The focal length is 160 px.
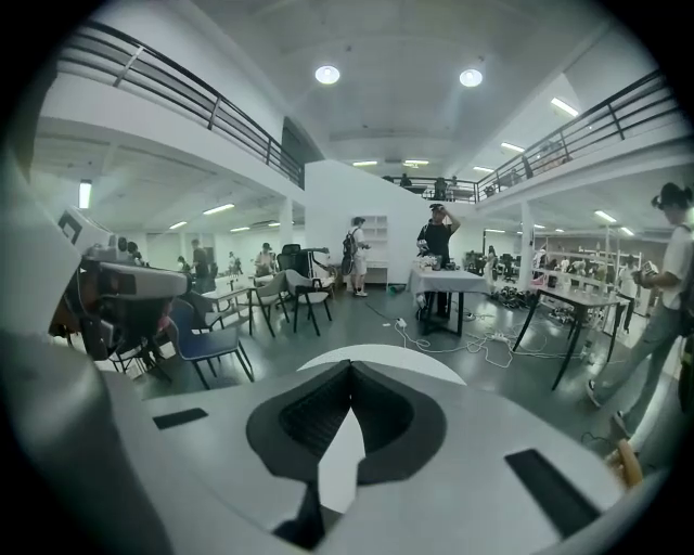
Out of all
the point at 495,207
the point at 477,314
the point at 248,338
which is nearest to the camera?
the point at 248,338

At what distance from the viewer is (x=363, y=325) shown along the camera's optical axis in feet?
7.303

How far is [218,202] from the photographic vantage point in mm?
3477

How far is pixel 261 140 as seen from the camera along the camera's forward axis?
254.1 centimetres

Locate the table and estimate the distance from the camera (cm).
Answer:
(412, 359), 50.5 cm

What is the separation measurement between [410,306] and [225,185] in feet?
15.069

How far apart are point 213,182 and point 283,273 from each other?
2.763 m

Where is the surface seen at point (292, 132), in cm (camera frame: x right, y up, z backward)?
(-218.7, 551.3, -473.2)

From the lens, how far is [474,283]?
1.476 metres

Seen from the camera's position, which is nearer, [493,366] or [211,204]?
[493,366]

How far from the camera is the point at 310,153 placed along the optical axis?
18.503 ft

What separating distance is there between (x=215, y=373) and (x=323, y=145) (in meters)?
7.706

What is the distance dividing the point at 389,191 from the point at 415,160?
5.268 meters

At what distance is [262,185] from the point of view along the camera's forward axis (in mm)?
2750

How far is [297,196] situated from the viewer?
4.012 m

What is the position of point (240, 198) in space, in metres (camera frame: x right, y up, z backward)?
(-2.976, 2.175, -3.666)

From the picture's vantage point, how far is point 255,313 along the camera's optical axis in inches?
102.69

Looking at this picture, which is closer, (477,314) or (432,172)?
(477,314)
